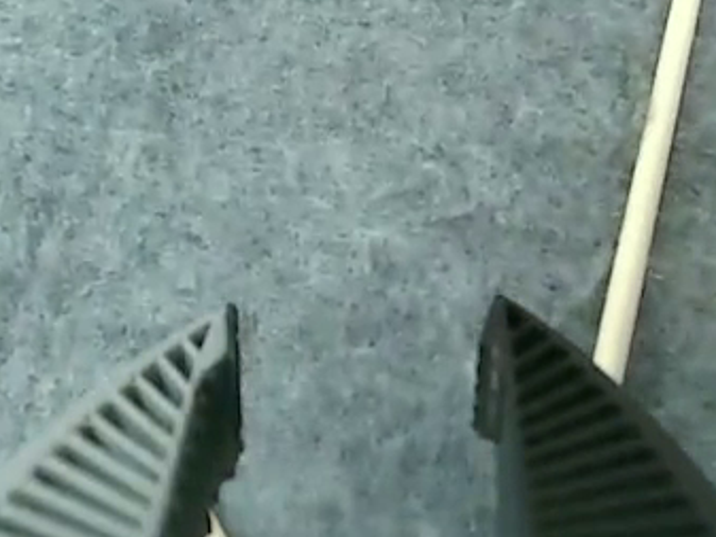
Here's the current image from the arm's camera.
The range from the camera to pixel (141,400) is 4 inches.
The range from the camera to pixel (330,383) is 7 inches.
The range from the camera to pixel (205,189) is 8 inches.
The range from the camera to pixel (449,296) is 7 inches.
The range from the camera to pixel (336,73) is 8 inches.
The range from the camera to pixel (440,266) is 7 inches.
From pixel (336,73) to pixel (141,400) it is 4 inches.
